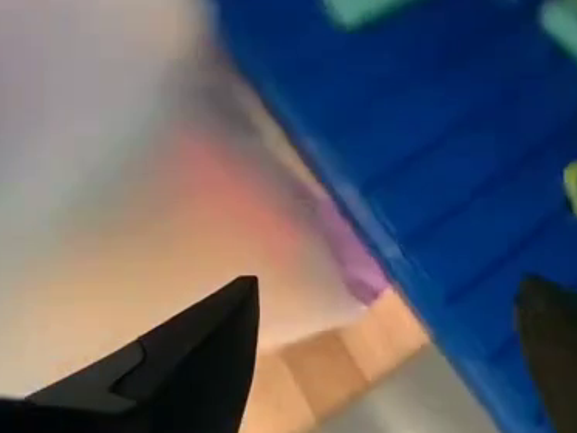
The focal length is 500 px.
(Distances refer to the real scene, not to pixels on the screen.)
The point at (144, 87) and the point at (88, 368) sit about 9.0 inches from each other.
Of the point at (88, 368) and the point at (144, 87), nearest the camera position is the point at (88, 368).
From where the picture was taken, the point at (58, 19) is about 11.1 inches away.
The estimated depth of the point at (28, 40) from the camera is 11.0 inches.
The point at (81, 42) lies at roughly 11.0 inches from the camera.
